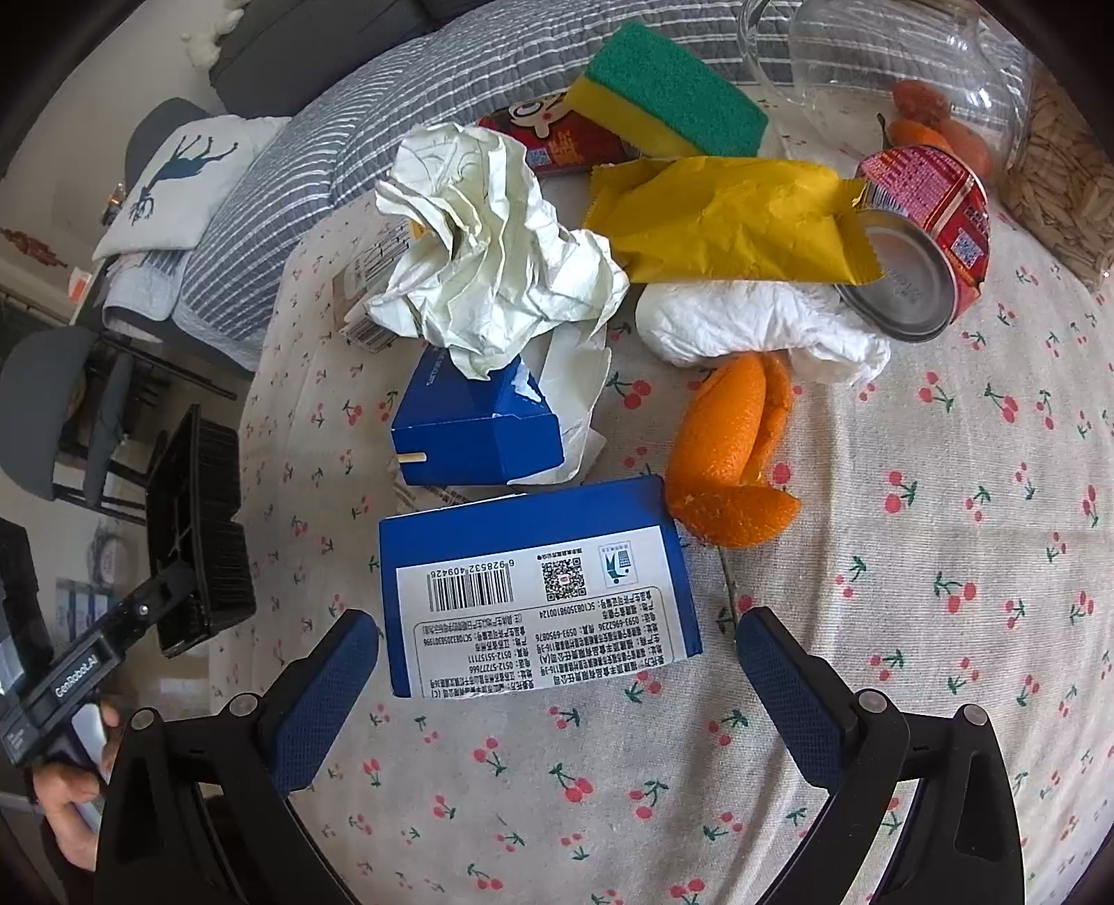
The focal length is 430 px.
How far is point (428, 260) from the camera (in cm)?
11.7
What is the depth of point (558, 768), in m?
0.14
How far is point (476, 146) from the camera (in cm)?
9.4
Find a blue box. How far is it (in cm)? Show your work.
Location: (537, 592)
Edge pixels: (520, 495), (550, 687)
Apparent size = sqrt((550 - 520)^2 + (687 - 495)^2) = 194 px
True size ≈ 5.7 cm
Distance = focal length * true size / apparent size = 430 * 5.7 / 194 = 12.6 cm
